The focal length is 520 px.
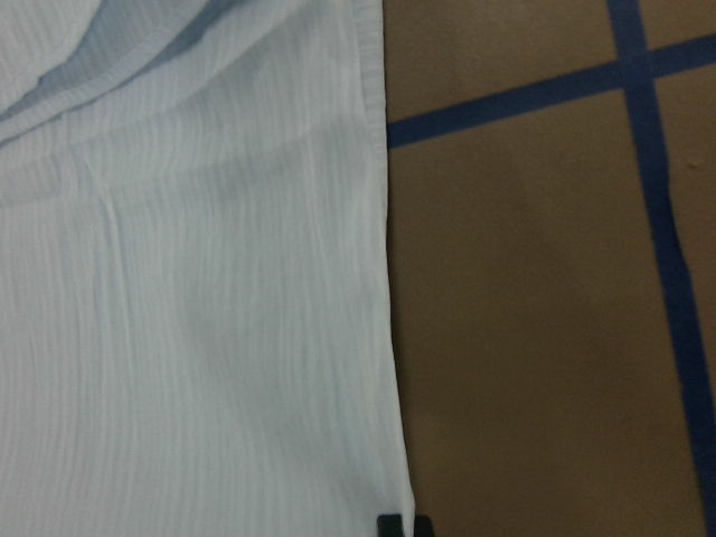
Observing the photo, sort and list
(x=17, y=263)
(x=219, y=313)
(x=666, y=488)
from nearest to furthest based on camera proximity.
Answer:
(x=666, y=488), (x=219, y=313), (x=17, y=263)

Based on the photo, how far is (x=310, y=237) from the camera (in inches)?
8.31

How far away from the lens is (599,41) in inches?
7.23

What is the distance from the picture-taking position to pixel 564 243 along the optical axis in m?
0.190

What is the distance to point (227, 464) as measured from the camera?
22.5 centimetres

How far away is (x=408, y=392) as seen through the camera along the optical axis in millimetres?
207

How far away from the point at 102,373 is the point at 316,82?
0.163 m

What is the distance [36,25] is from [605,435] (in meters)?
0.302

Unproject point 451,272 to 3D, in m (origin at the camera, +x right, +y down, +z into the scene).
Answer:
(0.036, 0.002, 0.200)

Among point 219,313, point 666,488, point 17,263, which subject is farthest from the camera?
point 17,263

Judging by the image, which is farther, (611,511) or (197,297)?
(197,297)

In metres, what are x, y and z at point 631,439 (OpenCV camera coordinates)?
(0.099, 0.063, 0.188)

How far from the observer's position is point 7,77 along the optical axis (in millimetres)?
245

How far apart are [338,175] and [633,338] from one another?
126mm

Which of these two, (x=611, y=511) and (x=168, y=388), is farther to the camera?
(x=168, y=388)

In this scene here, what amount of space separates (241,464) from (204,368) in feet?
0.145

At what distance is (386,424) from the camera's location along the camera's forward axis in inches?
7.90

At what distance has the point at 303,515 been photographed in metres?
0.211

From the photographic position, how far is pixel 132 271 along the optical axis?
22.9 cm

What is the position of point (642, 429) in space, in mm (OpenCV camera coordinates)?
(102, 59, 186)

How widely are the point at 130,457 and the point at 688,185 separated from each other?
10.08 inches

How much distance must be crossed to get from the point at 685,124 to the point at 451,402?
0.130m

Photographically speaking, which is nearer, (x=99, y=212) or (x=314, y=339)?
(x=314, y=339)
